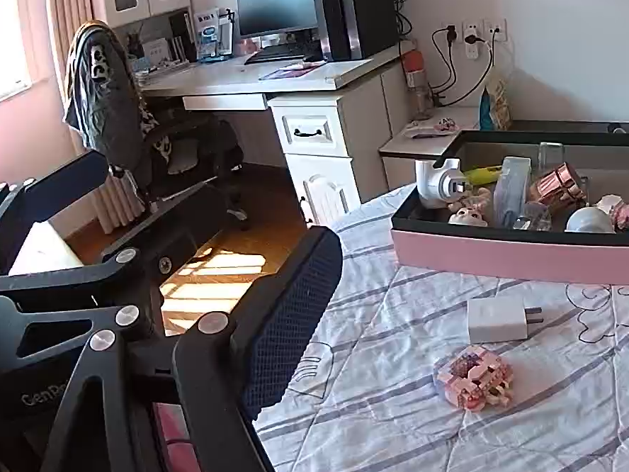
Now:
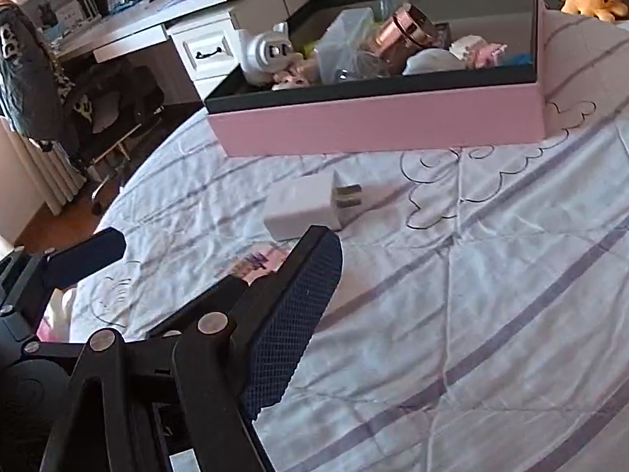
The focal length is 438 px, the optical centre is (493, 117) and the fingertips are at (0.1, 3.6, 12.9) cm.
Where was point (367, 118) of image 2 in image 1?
[538, 257]
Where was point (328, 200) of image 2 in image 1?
[523, 319]
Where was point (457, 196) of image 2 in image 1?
[614, 321]
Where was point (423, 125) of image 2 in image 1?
[583, 267]
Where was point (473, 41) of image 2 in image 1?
[615, 201]
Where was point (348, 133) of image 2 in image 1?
[519, 265]
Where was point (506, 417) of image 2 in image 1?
out of view
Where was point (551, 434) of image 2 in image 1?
out of view
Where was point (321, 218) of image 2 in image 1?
[516, 330]
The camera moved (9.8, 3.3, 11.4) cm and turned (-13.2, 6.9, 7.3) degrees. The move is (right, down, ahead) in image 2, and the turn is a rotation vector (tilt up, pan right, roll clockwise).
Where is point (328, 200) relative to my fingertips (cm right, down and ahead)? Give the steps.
Same point in image 1: (523, 319)
Lens distortion: too large to triangulate
Depth: about 24.7 cm
Right of the camera: about -9.9 cm
Down from the camera: about 5.0 cm
From the fingertips = (right, down, depth) - fingertips = (-9.9, 5.0, 24.7) - (0.1, 3.6, 12.9) = (-10.0, 1.4, 11.8) cm
Would closing now pinch that exact spot? no
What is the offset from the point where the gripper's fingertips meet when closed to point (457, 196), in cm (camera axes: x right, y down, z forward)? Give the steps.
Same point in image 1: (614, 321)
Lens distortion: too large to triangulate
Depth: about 26.2 cm
Right of the camera = (x - centre x) * depth / focal length = (457 - 493) * 26.2 / 438 = -2.2 cm
Down from the camera = (y - centre y) * depth / focal length = (196 - 117) * 26.2 / 438 = 4.7 cm
From the fingertips = (right, down, depth) - fingertips = (-2.2, 4.7, 26.2) - (0.1, 3.6, 12.9) = (-2.3, 1.1, 13.3) cm
Would closing now pinch that exact spot? no
